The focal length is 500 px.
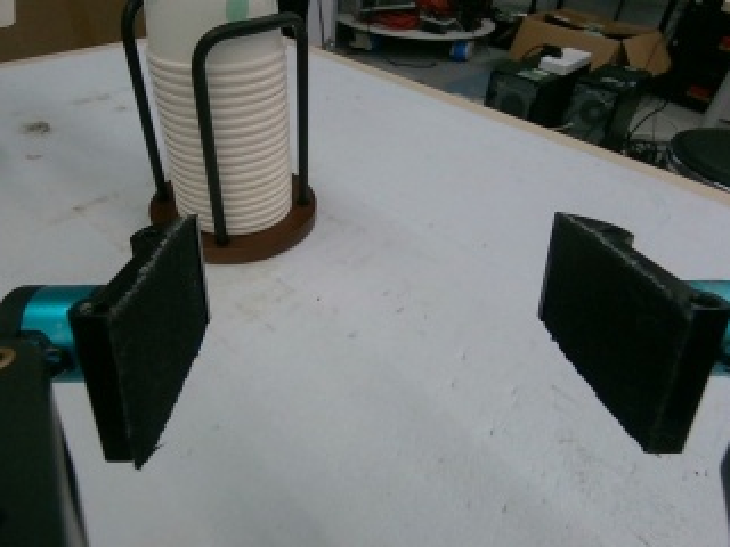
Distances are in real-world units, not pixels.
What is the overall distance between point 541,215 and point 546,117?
4.763 feet

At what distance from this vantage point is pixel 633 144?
1811mm

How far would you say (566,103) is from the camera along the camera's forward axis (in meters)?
1.664

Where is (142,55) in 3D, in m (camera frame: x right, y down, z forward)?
(-0.258, -0.252, 0.555)

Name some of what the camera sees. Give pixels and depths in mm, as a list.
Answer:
- stacked cups (224,147): 253 mm

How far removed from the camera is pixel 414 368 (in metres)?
0.237

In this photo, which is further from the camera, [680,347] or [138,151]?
[138,151]

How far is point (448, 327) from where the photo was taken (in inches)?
10.22

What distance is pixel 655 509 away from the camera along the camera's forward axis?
0.634 ft

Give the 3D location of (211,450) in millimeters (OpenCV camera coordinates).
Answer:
(-62, 71, 195)

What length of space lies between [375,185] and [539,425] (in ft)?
0.685

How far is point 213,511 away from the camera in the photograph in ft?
0.578

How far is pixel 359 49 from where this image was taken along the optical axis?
2812 millimetres

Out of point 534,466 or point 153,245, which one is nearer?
point 153,245

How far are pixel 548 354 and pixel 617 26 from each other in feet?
8.117

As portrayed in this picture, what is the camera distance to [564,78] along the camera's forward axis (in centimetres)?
159.0

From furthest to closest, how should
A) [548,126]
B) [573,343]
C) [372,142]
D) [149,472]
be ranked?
[548,126] > [372,142] > [149,472] > [573,343]

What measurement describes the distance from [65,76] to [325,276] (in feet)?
1.359
